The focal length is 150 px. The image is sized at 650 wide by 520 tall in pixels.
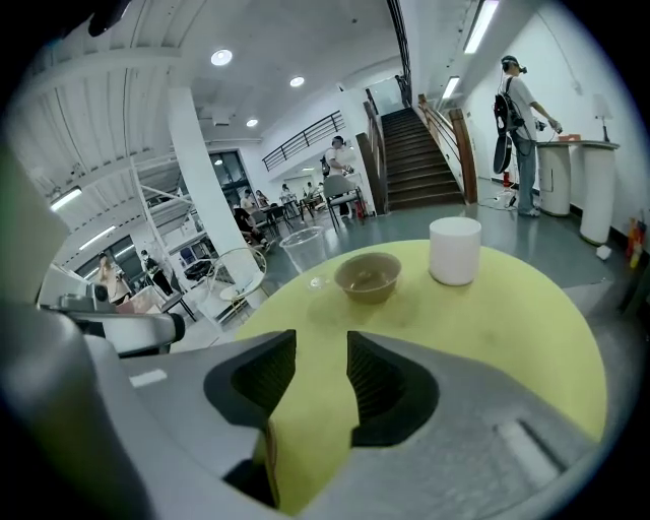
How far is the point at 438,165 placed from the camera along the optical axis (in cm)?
210.0

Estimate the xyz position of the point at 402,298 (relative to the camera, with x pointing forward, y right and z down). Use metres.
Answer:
(0.236, 0.135, 0.071)

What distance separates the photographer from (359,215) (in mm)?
2586

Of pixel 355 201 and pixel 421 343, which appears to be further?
pixel 355 201

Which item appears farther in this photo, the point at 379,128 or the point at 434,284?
the point at 379,128

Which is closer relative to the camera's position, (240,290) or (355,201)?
(240,290)

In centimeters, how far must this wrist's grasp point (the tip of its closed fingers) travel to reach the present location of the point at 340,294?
20.5

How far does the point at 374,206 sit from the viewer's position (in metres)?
2.329

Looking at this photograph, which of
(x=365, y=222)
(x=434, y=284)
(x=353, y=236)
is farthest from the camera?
(x=365, y=222)

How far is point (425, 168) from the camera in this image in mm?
2258

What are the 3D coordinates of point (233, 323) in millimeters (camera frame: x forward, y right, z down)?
(1548, -1026, 779)

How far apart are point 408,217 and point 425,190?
79.9cm

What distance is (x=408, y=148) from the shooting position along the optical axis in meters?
2.716

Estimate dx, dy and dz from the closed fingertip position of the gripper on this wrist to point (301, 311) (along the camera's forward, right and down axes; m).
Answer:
(0.191, -0.035, 0.058)

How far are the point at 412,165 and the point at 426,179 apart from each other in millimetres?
532

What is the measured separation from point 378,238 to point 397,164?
2.155 m

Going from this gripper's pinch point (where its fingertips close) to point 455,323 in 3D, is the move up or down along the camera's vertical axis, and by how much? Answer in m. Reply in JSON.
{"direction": "down", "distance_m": 0.037}

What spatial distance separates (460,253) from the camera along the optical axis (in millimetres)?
179

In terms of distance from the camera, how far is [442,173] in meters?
2.002

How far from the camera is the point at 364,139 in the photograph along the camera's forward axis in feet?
6.325

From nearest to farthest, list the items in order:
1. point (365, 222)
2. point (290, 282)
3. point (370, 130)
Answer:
point (290, 282) < point (365, 222) < point (370, 130)

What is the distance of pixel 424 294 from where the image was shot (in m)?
0.224

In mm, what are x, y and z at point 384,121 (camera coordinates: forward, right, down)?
(3942, 2082, -4503)

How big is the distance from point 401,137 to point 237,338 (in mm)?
4746

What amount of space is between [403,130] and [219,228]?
4.793 m

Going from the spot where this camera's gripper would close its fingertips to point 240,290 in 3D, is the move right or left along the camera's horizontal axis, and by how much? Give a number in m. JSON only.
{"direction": "left", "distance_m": 0.633}

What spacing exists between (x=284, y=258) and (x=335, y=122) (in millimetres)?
6067
